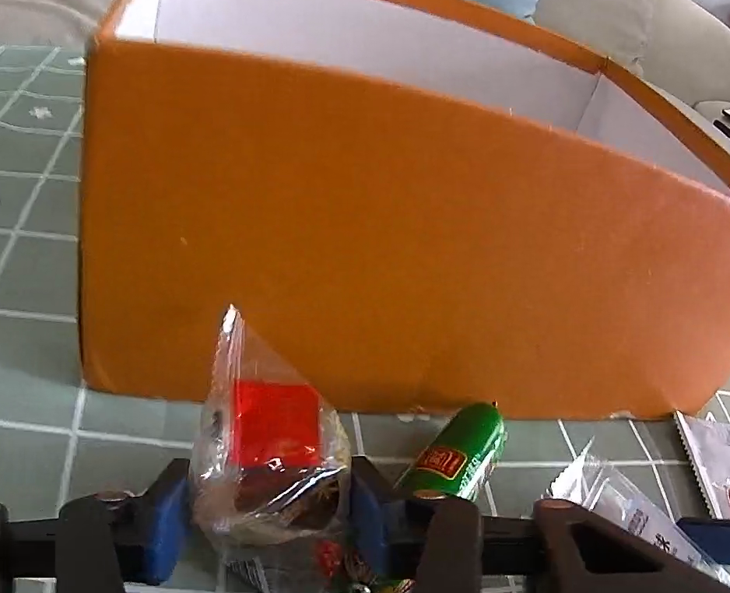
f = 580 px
**The surface at (49, 47) and the surface at (69, 399): which is further from the camera? Answer in a sentence.**
When the surface at (49, 47) and the surface at (69, 399) are compared by camera distance, the farther is the surface at (49, 47).

**The surface at (8, 353) and the surface at (352, 231): which is further from the camera? Answer in a sentence.**
When the surface at (8, 353) and the surface at (352, 231) are compared by camera distance, the farther is the surface at (8, 353).

**The surface at (302, 452) and the surface at (440, 371): which is further from the camera? Answer in a sentence.**
When the surface at (302, 452) and the surface at (440, 371) are compared by camera distance, the farther is the surface at (440, 371).

**Checking: how far is the surface at (457, 170) from my camera right now? Roughly is fine. Answer in a sentence.**
The surface at (457, 170) appears at a camera distance of 14 cm.

**The surface at (302, 452) to the surface at (69, 399), how far? Roughly is fine. Answer in a sentence.**
The surface at (69, 399) lies at a distance from the surface at (302, 452) of about 9 cm.

